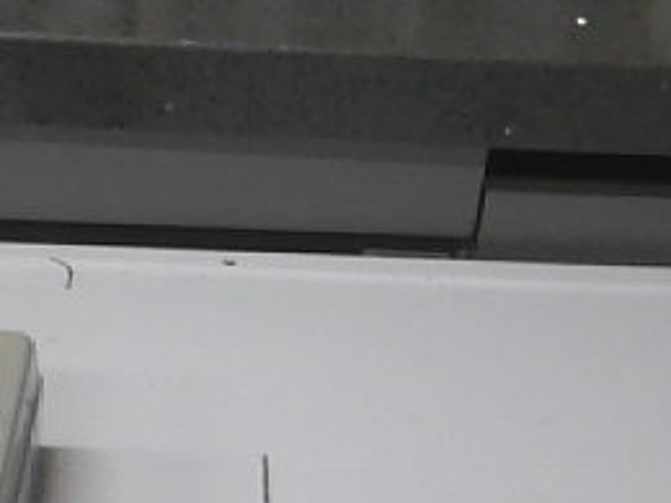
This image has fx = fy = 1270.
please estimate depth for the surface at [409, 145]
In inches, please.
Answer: It's roughly 21.3 in from the lens.
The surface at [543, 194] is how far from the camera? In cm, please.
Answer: Depth: 56.3 cm.
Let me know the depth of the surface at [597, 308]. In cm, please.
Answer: The camera is 53.9 cm from the surface at [597, 308].
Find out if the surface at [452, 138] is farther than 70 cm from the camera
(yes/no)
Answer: No
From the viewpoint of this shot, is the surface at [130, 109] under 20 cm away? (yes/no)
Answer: No
